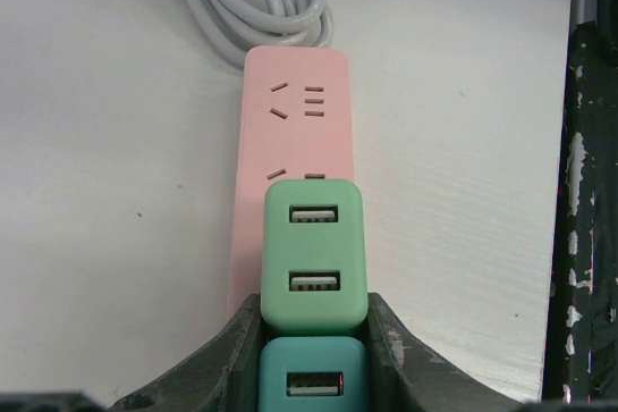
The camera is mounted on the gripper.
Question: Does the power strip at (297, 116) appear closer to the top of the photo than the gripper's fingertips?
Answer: Yes.

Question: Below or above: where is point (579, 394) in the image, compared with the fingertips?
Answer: In the image, point (579, 394) is below the fingertips.

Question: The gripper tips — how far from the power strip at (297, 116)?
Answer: Around 80 millimetres to the power strip at (297, 116).

